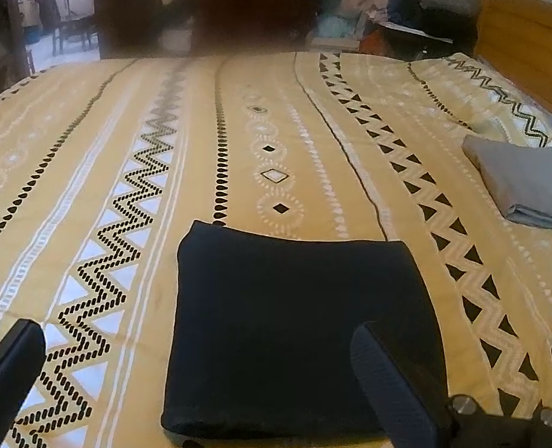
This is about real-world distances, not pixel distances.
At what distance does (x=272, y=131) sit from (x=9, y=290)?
59.3cm

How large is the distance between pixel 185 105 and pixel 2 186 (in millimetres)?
470

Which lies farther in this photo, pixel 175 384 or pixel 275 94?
pixel 275 94

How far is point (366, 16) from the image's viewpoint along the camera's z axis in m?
1.456

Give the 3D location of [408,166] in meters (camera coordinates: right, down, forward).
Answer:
(0.284, -0.119, 0.731)

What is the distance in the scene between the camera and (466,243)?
559 millimetres

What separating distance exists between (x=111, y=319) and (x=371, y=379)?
1.072 feet

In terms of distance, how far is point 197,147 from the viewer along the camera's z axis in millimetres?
670

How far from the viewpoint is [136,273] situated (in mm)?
407

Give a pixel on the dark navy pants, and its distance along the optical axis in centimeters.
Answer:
(294, 331), 34.7 centimeters

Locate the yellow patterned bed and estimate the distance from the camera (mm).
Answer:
[80, 218], 470 mm

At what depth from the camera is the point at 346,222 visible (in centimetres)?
55.6

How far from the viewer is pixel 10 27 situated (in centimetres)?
148.6

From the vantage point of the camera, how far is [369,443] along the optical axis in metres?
0.288

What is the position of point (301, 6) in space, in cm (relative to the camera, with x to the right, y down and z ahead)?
(16.4, -98.5, 146.0)

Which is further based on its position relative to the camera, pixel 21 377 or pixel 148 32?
pixel 148 32

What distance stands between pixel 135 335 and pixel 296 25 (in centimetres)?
157.9

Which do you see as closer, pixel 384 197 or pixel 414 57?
pixel 384 197

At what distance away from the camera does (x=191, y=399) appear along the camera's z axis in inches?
10.56
